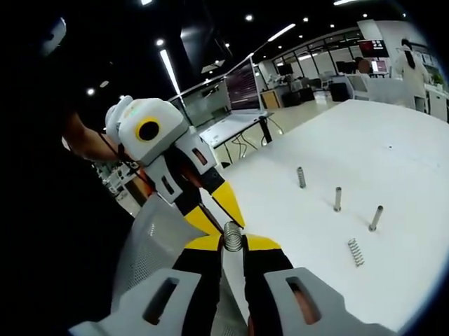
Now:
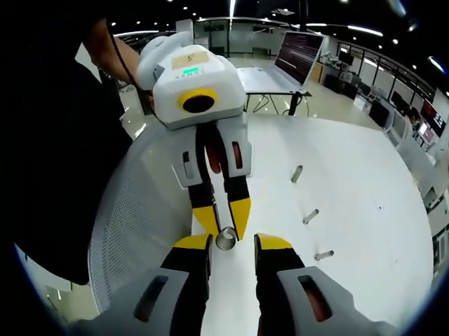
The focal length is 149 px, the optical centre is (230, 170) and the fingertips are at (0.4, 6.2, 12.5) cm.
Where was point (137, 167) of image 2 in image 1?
[145, 240]
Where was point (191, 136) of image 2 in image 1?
[162, 163]
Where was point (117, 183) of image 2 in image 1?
[129, 256]
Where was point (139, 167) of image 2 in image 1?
[147, 240]
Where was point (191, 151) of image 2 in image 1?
[166, 173]
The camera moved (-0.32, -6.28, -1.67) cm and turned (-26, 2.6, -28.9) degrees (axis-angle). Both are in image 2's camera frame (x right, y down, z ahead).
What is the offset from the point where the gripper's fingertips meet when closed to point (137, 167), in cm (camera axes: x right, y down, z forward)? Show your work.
Match in image 1: (145, 240)
Lens distortion: too large to triangulate
Depth ~ 24.8 cm
Right of the camera ~ -18.1 cm
Down from the camera ~ -0.6 cm
Offset = (right, down, depth) - fingertips = (-18.1, -0.6, 24.8) - (0.4, 6.2, 12.5) = (-18.5, -6.8, 12.3) cm
Would the fingertips close on that exact spot? no
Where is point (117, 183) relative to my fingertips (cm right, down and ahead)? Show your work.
Match in image 1: (129, 256)
Lens distortion: too large to triangulate
Depth ~ 20.4 cm
Right of the camera ~ -19.6 cm
Down from the camera ~ 2.3 cm
Offset = (right, down, depth) - fingertips = (-19.6, 2.3, 20.4) - (0.4, 6.2, 12.5) = (-20.0, -3.9, 7.9) cm
Would the fingertips close on that exact spot? no
